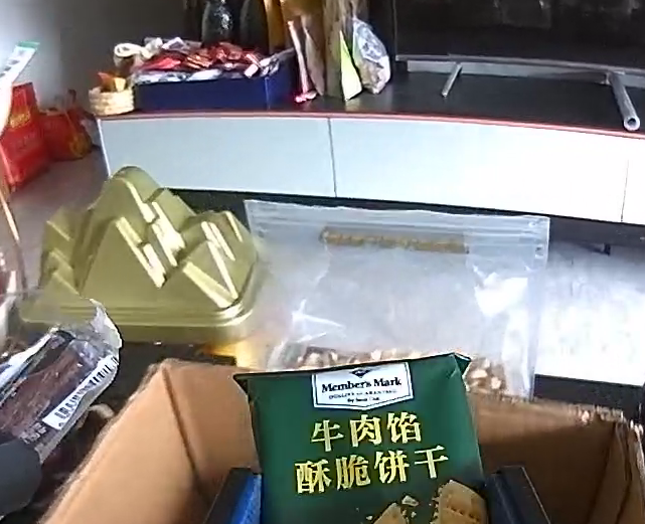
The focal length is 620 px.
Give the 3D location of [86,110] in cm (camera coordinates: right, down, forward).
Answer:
(-115.5, -75.0, 281.2)

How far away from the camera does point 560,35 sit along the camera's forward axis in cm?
132.4

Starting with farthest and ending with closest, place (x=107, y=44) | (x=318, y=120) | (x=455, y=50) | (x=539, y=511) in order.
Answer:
(x=107, y=44) → (x=455, y=50) → (x=318, y=120) → (x=539, y=511)

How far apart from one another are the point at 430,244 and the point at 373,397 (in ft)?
0.895

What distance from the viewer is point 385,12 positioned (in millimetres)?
1429

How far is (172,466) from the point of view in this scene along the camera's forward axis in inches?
12.41

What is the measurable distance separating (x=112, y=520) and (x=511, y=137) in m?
1.112

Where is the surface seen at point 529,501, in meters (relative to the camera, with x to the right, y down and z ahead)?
(0.035, 0.040, 0.095)

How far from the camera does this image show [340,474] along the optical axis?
11.2cm

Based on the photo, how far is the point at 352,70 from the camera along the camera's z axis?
1.401m

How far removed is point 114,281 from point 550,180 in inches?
39.44

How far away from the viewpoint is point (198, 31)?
1707mm

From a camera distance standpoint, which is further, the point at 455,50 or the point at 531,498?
the point at 455,50

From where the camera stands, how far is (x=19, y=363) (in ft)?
1.126

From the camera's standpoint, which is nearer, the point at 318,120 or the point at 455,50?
the point at 318,120

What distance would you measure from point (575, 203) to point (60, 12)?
8.103 feet

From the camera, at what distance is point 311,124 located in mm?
1323

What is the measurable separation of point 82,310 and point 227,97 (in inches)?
40.20

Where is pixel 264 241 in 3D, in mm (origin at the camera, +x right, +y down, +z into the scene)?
(-40, -14, 425)

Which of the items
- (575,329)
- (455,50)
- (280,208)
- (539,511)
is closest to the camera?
(539,511)

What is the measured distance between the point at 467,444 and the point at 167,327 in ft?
1.136

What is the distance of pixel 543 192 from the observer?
122.7cm

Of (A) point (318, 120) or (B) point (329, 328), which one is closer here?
(B) point (329, 328)
